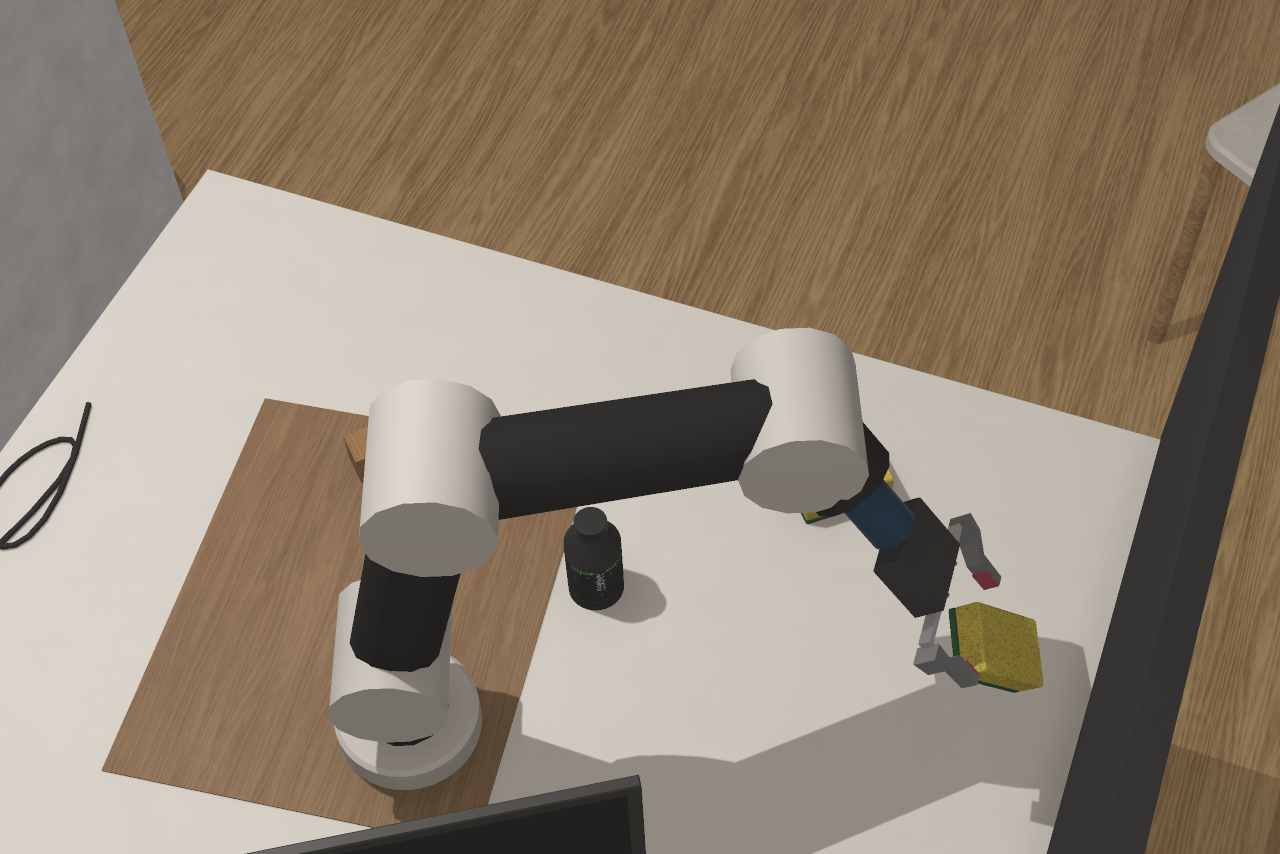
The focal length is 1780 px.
point (1256,454)/the sponge near (997,646) closer to camera: The sponge near (997,646).
the bottle near (593,560) distance to camera: 1.59 metres.
distance from camera to point (1138,0): 3.42 metres.
3D distance between point (1138,0) and point (884,186): 0.71 metres.
point (661,414) depth estimate: 1.30 metres.
the sponge near (997,646)–the bottle near (593,560) distance: 0.36 metres.
